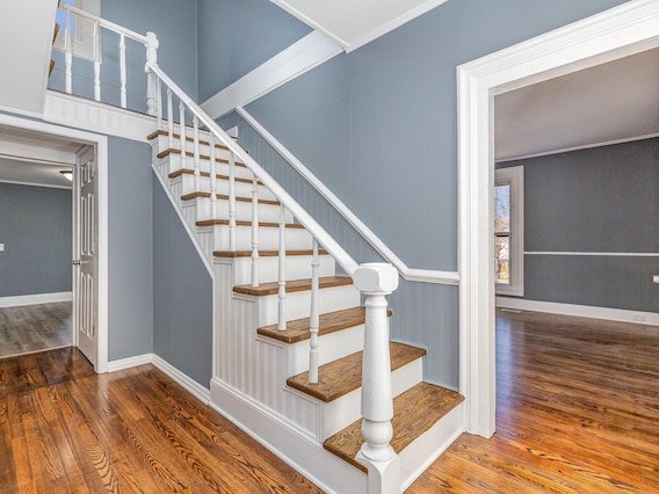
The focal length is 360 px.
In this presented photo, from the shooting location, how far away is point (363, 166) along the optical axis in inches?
96.4

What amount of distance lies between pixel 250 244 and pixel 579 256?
15.5 ft

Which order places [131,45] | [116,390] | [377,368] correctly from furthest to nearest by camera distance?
[131,45] → [116,390] → [377,368]

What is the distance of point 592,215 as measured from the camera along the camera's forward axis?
4816mm

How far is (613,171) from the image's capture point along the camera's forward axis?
4.62 meters

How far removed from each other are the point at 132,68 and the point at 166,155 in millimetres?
1951

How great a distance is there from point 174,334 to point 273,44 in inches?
104

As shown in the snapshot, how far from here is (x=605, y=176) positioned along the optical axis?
4.69 meters

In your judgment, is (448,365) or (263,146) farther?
(263,146)

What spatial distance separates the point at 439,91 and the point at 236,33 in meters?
2.71

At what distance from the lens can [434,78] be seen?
2.06m

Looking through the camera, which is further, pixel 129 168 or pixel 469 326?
pixel 129 168

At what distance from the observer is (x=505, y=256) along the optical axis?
18.6 ft

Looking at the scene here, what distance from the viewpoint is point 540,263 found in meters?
5.31

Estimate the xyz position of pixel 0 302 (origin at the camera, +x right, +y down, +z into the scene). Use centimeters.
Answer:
(-547, 92, 584)

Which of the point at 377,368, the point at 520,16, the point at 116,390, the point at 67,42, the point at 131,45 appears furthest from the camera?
the point at 131,45

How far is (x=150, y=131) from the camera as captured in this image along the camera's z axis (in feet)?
10.2

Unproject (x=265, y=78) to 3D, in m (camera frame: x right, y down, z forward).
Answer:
(-0.59, -1.55, 3.26)

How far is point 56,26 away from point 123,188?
121 cm

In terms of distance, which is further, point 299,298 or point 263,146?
point 263,146

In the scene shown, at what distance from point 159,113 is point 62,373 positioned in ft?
7.43

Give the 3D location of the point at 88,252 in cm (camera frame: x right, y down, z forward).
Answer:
(-213, 5, 312)

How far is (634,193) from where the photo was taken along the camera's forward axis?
4489 mm
